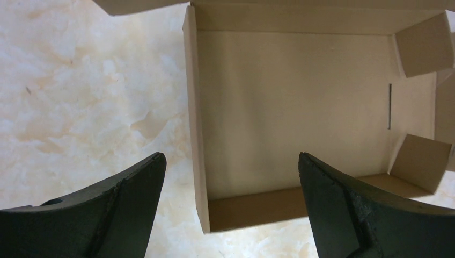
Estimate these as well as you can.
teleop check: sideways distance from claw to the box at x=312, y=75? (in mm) Right 95 mm.
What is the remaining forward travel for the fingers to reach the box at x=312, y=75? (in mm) Around 144 mm.
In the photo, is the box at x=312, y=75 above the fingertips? Yes.
